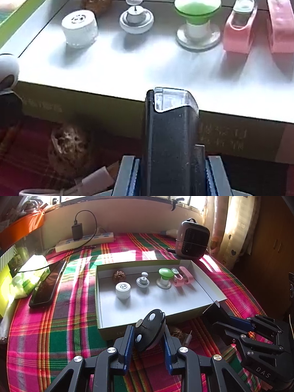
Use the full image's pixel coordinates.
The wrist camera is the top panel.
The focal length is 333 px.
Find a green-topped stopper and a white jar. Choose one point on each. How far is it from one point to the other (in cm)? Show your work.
Green-topped stopper: pixel (196, 20), depth ≈ 23.1 cm
White jar: pixel (80, 28), depth ≈ 24.5 cm
Gap in the image plane ≈ 8.7 cm
Depth gap = 24.5 - 23.1 = 1.4 cm
Total distance = √(gap in the image plane² + depth gap²) = √(8.7² + 1.4²) = 8.8 cm
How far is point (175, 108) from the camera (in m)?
0.12
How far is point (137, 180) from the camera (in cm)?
10.6
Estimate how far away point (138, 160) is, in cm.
11.3
